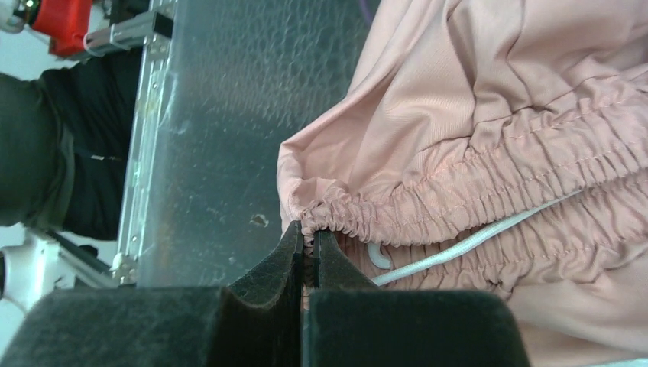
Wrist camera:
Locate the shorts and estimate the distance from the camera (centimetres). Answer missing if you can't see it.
[497, 92], 13.7 centimeters

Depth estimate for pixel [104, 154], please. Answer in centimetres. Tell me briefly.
74.4 centimeters or so.

